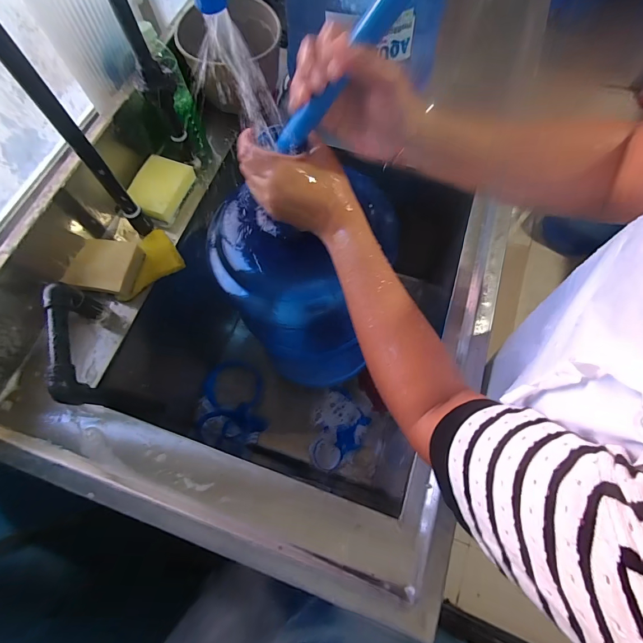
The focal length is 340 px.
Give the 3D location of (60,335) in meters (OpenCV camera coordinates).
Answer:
(-0.306, 0.017, 0.405)

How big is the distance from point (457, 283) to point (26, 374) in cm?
63.0

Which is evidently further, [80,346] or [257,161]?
[80,346]

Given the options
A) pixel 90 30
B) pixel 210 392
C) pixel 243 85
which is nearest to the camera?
pixel 243 85

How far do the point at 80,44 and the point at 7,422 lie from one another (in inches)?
20.98

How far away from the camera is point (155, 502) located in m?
0.42

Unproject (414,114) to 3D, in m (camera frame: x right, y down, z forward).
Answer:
(0.081, -0.180, 0.299)

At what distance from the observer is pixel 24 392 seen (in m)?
0.47

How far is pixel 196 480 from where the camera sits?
1.396ft

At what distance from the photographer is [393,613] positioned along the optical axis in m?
0.37

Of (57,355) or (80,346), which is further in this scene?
(80,346)

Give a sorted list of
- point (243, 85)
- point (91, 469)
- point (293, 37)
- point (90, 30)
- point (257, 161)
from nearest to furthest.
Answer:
1. point (243, 85)
2. point (257, 161)
3. point (91, 469)
4. point (90, 30)
5. point (293, 37)

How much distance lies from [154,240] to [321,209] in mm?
322

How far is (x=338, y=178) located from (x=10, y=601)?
0.69m

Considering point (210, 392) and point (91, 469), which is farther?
point (210, 392)

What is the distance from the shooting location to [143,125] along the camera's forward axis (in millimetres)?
568

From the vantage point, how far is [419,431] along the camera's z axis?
29.6cm

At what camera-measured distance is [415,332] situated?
0.32 metres

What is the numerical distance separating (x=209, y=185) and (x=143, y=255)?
7.39 inches

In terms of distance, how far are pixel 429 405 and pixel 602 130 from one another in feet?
0.98

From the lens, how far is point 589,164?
31.6 centimetres

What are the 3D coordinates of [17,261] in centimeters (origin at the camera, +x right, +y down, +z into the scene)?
(-39.0, -7.7, 44.2)

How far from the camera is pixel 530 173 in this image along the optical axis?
331 mm
